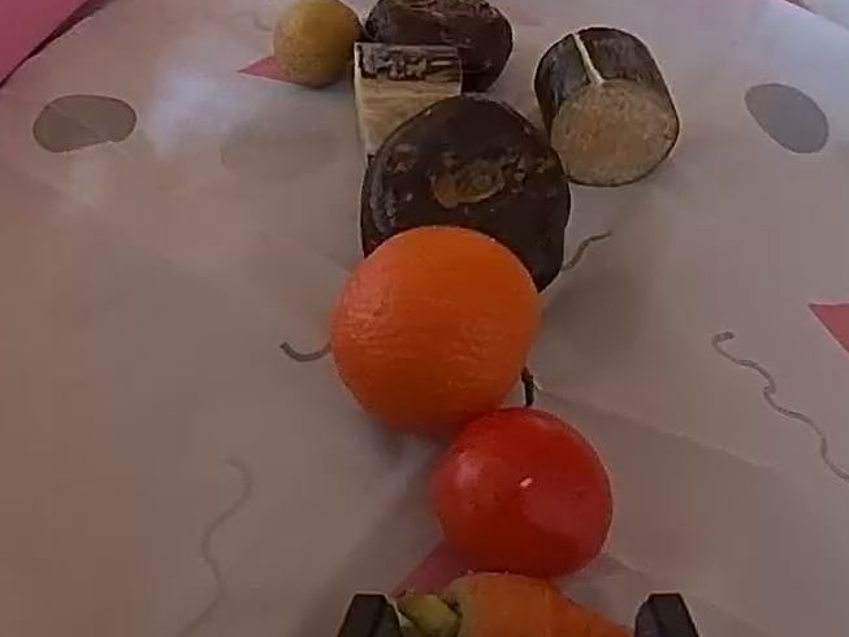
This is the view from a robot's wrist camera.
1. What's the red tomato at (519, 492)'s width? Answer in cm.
3.0 cm.
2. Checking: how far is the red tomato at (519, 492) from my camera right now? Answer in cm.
12.7 cm.
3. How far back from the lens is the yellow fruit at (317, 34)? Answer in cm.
20.3 cm.
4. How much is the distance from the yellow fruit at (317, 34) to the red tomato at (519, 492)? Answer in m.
0.151 m.
